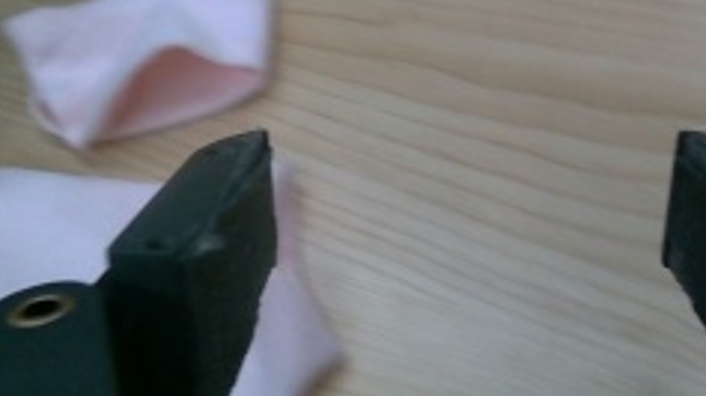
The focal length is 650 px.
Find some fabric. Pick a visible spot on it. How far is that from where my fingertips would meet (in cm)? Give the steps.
Where the fingertips would meet: at (469, 189), depth: about 11.2 cm
Fabric: at (144, 58), depth: about 22.6 cm
Forward = object depth - fingertip depth = 22.6 - 11.2 = 11.4 cm
Right of the fingertips: about -10.4 cm
Down from the fingertips: about -3.7 cm
Total distance = sqrt(forward^2 + right^2 + down^2) = sqrt(11.4^2 + (-10.4)^2 + (-3.7)^2) = 15.9 cm
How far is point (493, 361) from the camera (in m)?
0.15
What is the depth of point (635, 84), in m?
0.18
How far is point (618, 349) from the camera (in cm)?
14.1
